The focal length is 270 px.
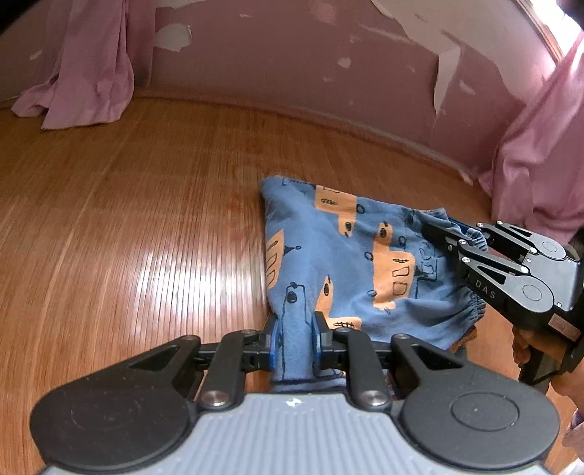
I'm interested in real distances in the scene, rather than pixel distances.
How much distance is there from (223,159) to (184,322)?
212 millimetres

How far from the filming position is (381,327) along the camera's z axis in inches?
7.12

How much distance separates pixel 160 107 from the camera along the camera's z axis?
349 mm

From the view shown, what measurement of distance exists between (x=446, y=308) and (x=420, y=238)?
77 millimetres

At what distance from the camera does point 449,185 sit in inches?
21.16

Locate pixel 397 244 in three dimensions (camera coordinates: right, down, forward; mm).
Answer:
(95, -7, 237)

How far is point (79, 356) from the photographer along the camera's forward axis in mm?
129

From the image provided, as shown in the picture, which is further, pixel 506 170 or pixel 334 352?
pixel 506 170

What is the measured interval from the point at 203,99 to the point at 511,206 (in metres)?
0.711

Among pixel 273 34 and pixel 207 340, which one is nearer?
pixel 207 340

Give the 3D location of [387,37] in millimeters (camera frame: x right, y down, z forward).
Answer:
(193, -444, 402)

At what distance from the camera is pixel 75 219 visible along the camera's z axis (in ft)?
0.615

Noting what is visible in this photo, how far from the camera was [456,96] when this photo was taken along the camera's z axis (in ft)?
1.663

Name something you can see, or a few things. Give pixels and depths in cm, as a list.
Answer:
- blue pants [350, 263]: 20.1 cm
- bamboo mat [127, 237]: 20.0 cm

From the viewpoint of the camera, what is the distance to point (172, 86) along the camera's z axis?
0.415 metres

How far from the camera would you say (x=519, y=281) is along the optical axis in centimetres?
14.8

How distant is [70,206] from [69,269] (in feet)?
0.250

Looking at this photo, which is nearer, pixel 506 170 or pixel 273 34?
pixel 273 34
